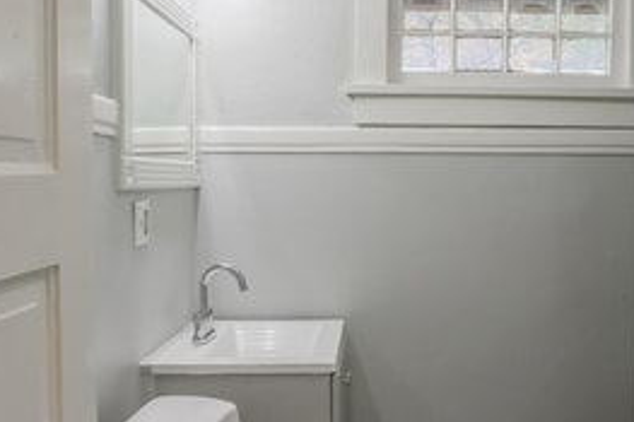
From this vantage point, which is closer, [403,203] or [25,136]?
[25,136]

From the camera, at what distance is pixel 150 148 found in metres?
2.18

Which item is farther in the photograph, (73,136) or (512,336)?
(512,336)

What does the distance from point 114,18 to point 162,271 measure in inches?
28.8

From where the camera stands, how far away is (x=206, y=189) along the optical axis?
9.22ft

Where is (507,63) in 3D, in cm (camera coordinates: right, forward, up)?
(67, 279, 52)

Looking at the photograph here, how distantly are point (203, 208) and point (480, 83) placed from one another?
1020 millimetres

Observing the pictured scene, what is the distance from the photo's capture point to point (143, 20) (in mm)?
2131

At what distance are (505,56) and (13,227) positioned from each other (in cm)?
226

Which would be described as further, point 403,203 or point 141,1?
point 403,203

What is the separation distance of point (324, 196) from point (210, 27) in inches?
26.5

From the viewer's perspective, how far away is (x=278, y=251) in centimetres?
279

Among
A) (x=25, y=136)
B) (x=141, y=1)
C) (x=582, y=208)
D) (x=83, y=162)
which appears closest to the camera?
(x=25, y=136)

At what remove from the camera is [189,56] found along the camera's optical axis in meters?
2.64

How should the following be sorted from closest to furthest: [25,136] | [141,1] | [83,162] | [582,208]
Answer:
1. [25,136]
2. [83,162]
3. [141,1]
4. [582,208]

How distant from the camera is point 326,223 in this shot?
2778 millimetres

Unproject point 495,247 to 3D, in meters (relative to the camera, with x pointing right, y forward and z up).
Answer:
(0.61, 2.71, -0.12)

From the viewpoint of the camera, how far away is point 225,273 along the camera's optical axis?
111 inches

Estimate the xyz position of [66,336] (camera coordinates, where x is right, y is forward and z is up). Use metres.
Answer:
(-0.27, 0.95, -0.14)

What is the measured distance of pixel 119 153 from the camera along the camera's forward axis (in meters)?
1.94

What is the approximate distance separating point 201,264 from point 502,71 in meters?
1.22

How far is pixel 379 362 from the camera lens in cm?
276

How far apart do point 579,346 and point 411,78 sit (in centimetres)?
109
